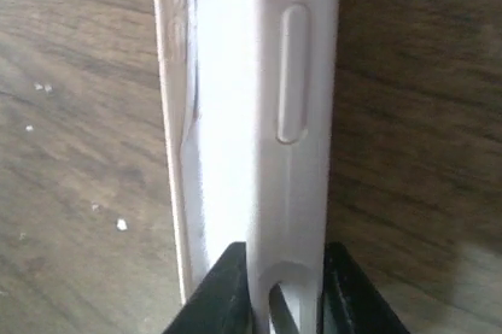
### Distance and direction, both horizontal and vertical, from the gripper's aim to the white case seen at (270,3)? Measure in inches. Answer in a sentence.
The offset is 0 inches to the left and 2 inches up.

### how far away is the white case from the camera in this shot
Measure in inches. Answer in a sentence.
That's 2 inches.

